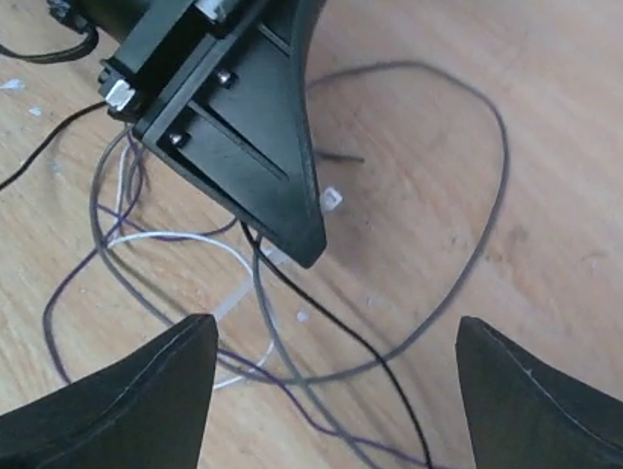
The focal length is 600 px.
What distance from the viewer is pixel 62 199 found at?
0.32 m

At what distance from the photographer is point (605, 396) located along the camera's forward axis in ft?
0.29

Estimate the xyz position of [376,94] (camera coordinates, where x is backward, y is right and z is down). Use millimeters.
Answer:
(-356, 39, -83)

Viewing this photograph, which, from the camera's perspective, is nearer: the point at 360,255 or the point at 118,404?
the point at 118,404

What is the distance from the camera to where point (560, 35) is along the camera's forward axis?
0.38m

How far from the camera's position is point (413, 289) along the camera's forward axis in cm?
29.8

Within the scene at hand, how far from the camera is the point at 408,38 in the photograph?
1.237 ft

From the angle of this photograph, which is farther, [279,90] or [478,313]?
[478,313]

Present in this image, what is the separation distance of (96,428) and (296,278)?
22.1 centimetres

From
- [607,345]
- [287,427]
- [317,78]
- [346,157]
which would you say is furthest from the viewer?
[317,78]

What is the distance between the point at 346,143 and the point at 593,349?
0.17 m

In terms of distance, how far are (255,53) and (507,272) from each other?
16.9 centimetres

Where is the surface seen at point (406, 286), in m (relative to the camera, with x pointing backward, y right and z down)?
(-0.299, 0.049, 0.026)

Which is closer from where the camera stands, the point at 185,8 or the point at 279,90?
the point at 185,8

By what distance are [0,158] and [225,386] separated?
0.17 meters

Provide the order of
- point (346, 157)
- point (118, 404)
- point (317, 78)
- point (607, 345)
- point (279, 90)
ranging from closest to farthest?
point (118, 404) → point (279, 90) → point (607, 345) → point (346, 157) → point (317, 78)

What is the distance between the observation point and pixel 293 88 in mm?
231

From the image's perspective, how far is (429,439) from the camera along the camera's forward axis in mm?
264

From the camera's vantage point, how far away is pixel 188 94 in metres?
0.22

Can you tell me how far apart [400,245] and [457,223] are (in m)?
0.03

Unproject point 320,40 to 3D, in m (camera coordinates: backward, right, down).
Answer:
(-0.374, 0.006, -0.120)

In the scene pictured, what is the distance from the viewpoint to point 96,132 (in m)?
0.34

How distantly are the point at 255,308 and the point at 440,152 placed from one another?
0.14 meters
